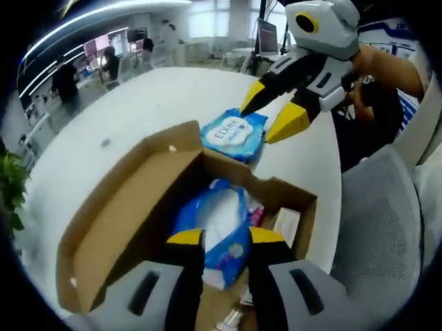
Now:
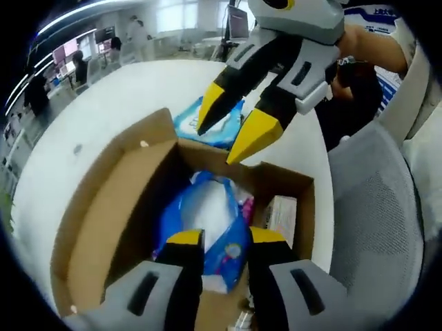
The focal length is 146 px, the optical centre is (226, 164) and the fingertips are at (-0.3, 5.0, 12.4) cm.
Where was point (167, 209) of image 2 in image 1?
[183, 210]
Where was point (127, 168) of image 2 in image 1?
[153, 168]
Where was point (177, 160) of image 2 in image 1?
[200, 167]
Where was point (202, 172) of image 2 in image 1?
[220, 180]
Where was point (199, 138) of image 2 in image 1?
[222, 149]
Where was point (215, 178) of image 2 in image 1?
[232, 187]
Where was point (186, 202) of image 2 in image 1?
[203, 205]
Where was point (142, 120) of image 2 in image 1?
[172, 128]
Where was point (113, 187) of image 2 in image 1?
[139, 182]
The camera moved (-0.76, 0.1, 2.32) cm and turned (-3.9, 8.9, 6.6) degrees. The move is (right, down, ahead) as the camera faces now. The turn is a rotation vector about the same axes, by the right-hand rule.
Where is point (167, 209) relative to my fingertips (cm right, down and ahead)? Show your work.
Same point in image 1: (183, 210)
Lens distortion: small
With the camera's turn undone = (183, 210) rotated by (3.9, -8.9, -6.6) degrees = (164, 208)
Disparity in x = 164 - 167 = -3 px, too small to triangulate
Estimated depth ~ 13.2 cm
Right of the camera ~ -5.8 cm
Down from the camera ~ 4.6 cm
From the fingertips = (right, down, depth) - fingertips = (-5.8, 4.6, 13.2) - (-0.3, 5.0, 12.4) = (-5.5, -0.4, 0.8) cm
Would the fingertips close on that exact spot? no
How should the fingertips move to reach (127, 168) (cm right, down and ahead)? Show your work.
Same point in image 1: (153, 168)
Lens distortion: too large to triangulate
Estimated depth ~ 16.5 cm
Right of the camera ~ -13.3 cm
Down from the camera ~ 0.6 cm
From the fingertips = (right, down, depth) - fingertips = (-13.3, 0.6, 16.5) - (-0.3, 5.0, 12.4) = (-13.0, -4.4, 4.1) cm
Would the fingertips close on that exact spot? no
